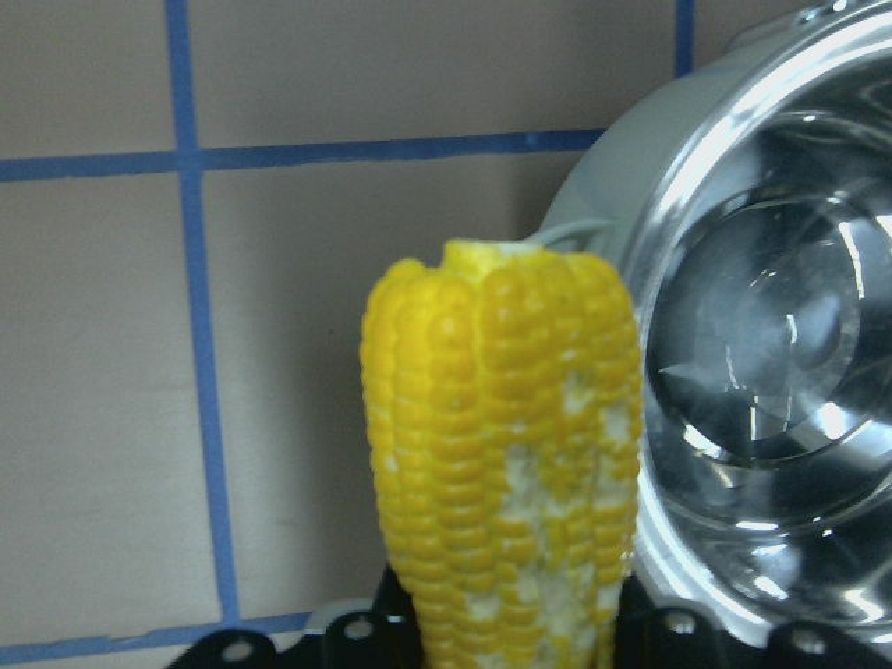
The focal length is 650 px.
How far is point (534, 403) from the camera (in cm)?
10.4
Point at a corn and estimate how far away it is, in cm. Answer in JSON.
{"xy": [499, 351], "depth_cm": 10.2}
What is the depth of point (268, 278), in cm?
33.0
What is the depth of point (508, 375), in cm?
10.2
